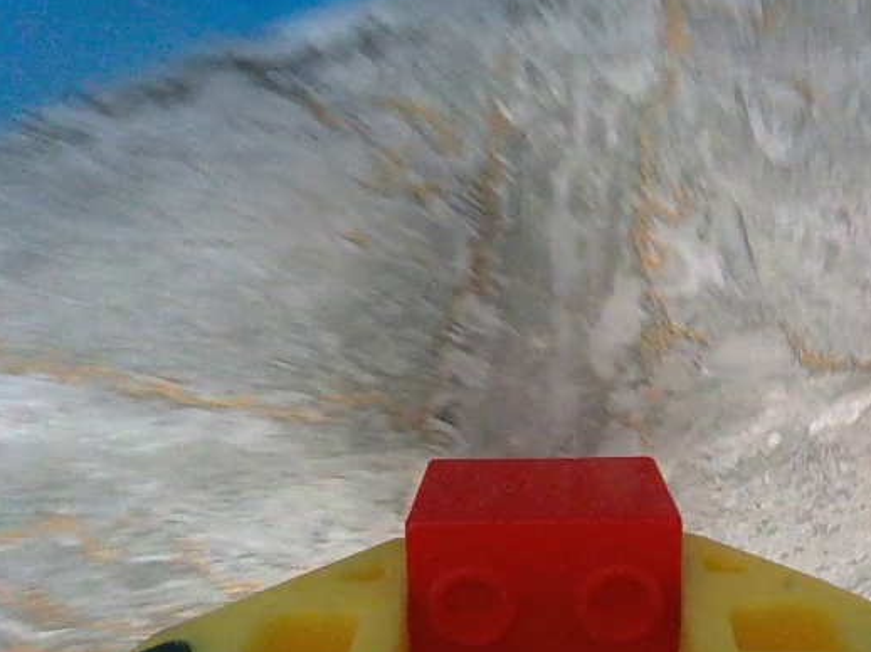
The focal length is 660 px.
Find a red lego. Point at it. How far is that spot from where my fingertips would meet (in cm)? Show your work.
Where the fingertips would meet: pixel (542, 571), depth ≈ 9.3 cm
Red lego: pixel (545, 562), depth ≈ 7.6 cm
Forward = object depth − fingertip depth = 7.6 − 9.3 = -1.7 cm
Right of the fingertips ≈ 0.0 cm
Down from the fingertips ≈ -0.8 cm
Straight-line distance = √(forward² + right² + down²) = √((-1.7)² + 0.0² + (-0.8)²) = 1.9 cm
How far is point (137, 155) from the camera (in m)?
0.104
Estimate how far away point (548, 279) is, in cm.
11.1
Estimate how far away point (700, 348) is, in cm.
11.5
